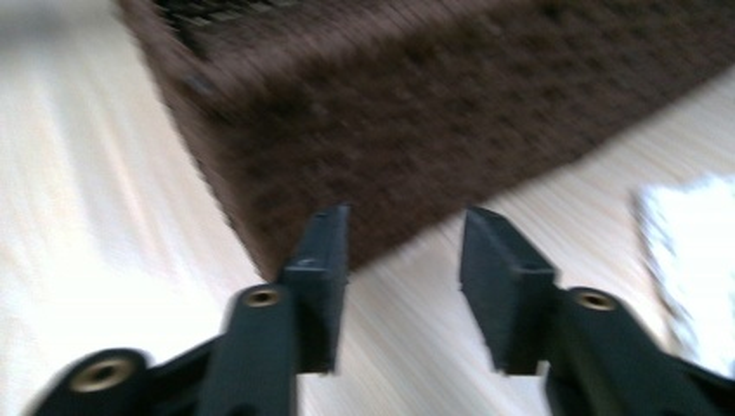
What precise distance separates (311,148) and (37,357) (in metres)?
0.16

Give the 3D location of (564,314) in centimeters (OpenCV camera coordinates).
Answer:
(3.4, 1.8, 6.4)

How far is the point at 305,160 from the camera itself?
11.8 cm

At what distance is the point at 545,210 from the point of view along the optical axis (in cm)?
21.1

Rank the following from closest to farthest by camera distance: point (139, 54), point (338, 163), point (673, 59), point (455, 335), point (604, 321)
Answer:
point (604, 321)
point (338, 163)
point (455, 335)
point (673, 59)
point (139, 54)

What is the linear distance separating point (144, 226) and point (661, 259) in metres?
0.27

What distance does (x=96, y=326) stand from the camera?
0.17 metres

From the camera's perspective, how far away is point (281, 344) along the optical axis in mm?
58

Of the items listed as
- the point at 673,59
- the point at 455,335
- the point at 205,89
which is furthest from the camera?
the point at 673,59

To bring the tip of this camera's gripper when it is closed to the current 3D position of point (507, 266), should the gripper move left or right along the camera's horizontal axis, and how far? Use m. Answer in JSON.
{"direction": "right", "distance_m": 0.018}

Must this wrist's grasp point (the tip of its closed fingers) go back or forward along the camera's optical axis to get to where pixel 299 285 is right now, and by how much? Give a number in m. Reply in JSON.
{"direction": "back", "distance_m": 0.040}

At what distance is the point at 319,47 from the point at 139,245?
0.16 meters

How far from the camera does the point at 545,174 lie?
22.3cm

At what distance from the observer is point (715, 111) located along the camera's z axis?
264 millimetres

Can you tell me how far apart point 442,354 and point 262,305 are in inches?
4.74

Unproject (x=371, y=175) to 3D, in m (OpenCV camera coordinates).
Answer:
(0.002, -0.012, 0.141)

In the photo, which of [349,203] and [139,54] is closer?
[349,203]

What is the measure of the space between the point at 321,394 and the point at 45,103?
27.4 cm

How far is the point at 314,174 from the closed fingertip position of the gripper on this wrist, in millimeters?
34

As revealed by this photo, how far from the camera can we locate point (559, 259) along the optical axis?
193 mm

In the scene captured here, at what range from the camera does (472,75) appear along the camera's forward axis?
130mm

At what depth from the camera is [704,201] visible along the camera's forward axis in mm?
195

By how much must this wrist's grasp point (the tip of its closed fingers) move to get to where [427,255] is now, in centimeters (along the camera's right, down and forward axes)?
(2.2, 1.8, 8.1)

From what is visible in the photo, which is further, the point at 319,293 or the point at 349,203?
the point at 349,203

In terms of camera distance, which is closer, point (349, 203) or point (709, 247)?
point (349, 203)

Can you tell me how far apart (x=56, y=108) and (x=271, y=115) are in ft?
0.82

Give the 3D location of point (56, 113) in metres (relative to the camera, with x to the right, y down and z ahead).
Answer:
(-0.210, -0.064, 0.253)
